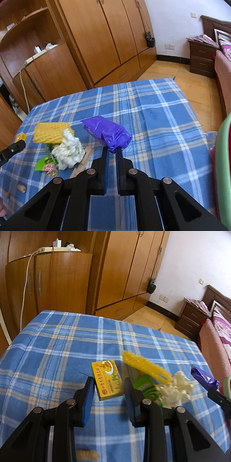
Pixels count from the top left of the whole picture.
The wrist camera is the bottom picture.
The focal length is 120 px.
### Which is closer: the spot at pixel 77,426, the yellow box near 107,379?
spot at pixel 77,426

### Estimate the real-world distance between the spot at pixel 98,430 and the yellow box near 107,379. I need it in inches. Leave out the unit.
3.2

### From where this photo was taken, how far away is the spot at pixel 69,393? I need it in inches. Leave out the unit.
6.1

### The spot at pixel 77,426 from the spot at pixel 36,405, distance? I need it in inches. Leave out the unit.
4.5

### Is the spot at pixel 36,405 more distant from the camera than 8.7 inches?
No.

